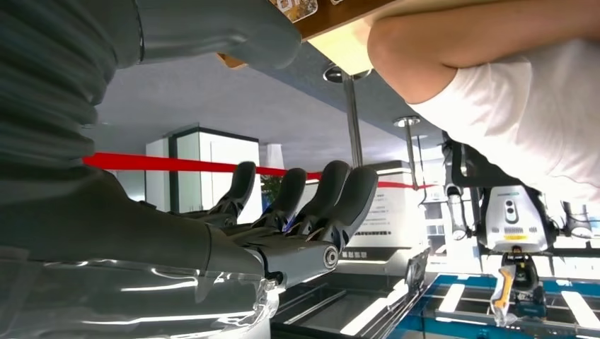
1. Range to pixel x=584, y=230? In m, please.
about 1.444 meters
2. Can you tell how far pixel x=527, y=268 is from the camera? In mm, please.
about 1558 millimeters
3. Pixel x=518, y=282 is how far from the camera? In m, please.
about 1.556 meters
